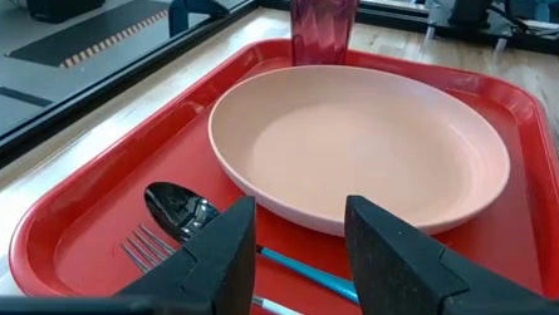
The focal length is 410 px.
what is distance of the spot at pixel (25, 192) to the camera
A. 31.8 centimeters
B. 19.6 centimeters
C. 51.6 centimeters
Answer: A.
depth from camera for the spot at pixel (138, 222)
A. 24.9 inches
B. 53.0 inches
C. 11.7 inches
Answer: C.
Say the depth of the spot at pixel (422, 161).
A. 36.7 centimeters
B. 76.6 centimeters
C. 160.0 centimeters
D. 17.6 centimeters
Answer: A.
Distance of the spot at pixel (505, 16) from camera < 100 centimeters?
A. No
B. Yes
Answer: B.
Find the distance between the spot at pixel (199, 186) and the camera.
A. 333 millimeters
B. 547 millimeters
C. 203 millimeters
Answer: A.
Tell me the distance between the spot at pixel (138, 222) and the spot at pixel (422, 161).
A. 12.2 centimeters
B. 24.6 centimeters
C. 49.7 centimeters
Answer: B.
